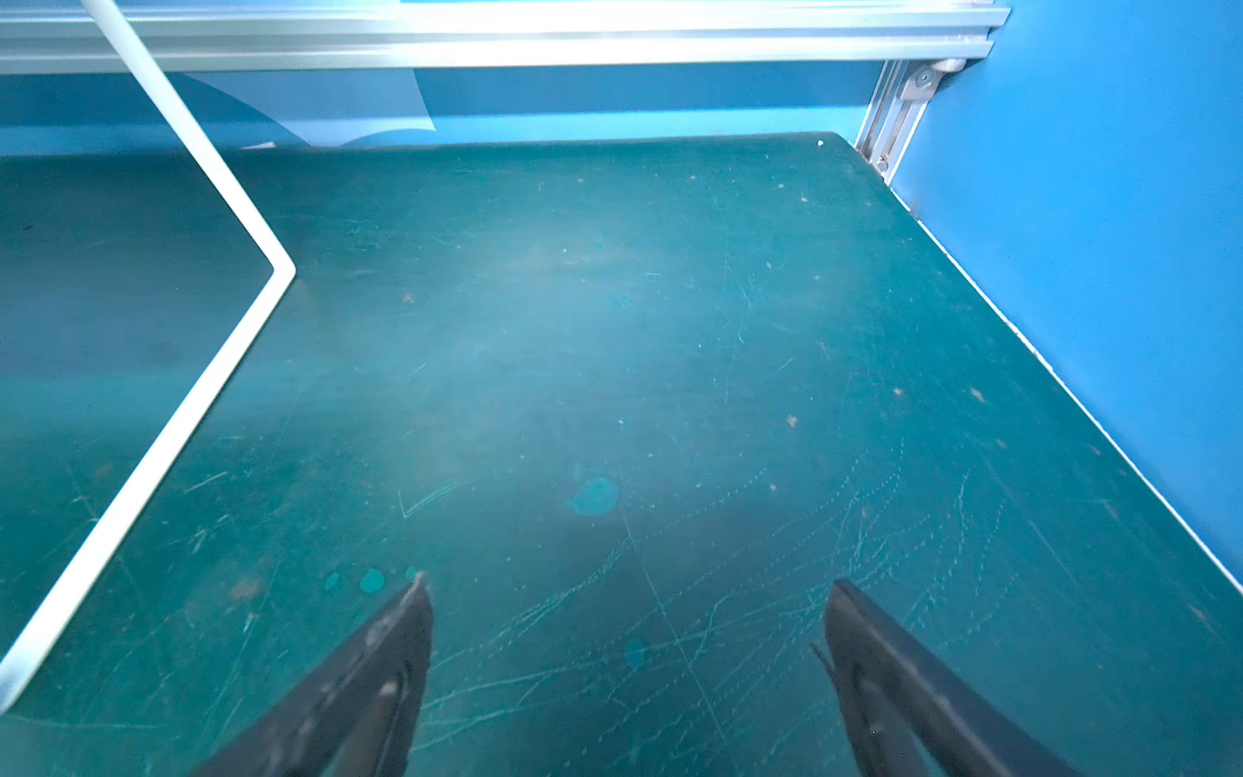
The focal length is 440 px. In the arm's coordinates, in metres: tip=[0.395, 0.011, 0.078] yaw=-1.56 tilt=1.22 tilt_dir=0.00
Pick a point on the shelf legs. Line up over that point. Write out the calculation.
Shelf legs: pixel (167, 445)
Going straight down, the gripper lands at: (616, 687)
Error right in the image ≈ -0.200 m
Error up in the image ≈ 0.082 m
Image right, in the arm's axes = (cos(yaw), sin(yaw)) = (cos(-1.56), sin(-1.56)) = (0.011, -1.000)
Image up, in the arm's axes = (-sin(yaw), cos(yaw)) = (1.000, 0.011)
Move = error right · image right + error up · image up = -0.200 · (0.011, -1.000) + 0.082 · (1.000, 0.011) = (0.080, 0.201) m
New position = tip + move = (0.395, 0.011) + (0.080, 0.201) = (0.475, 0.212) m
Length of the move = √(0.080² + 0.201²) = 0.216 m
Already lined up (within 0.02 m)? 0.216 ≥ 0.02, so no
